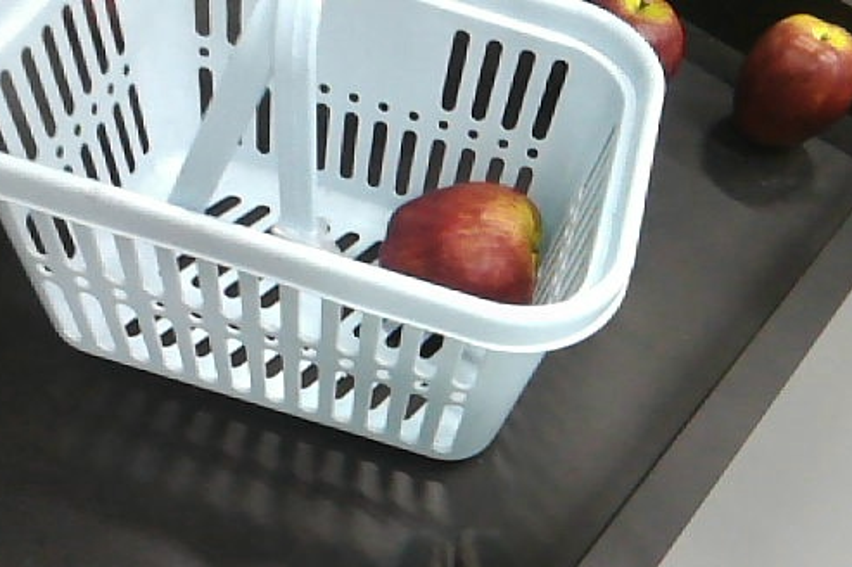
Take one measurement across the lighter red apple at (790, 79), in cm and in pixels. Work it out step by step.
Real span ≈ 7.5 cm
Edge pixels: (745, 57), (849, 109)
Apparent span = √((849 − 745)² + (109 − 57)²) = 116 px
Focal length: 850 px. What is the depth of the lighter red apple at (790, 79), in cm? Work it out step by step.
Distance from the camera = focal length × real span / apparent span = 850 × 7.5 / 116 = 55.0 cm
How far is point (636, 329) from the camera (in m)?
0.487
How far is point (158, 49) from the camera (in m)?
0.437
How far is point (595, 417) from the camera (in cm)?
44.8
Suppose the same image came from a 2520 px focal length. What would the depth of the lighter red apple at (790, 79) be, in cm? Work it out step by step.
Distance from the camera = focal length × real span / apparent span = 2520 × 7.5 / 116 = 162.9 cm
